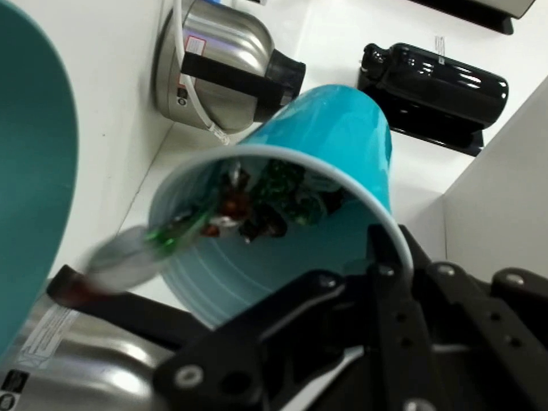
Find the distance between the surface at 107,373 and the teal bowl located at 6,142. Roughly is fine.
17 cm.

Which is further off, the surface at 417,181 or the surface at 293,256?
The surface at 417,181.

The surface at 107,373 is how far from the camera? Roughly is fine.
30 cm.

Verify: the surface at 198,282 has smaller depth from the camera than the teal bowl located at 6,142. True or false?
True.

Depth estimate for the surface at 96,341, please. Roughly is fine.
31 cm.

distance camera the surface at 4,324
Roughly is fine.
22 cm.

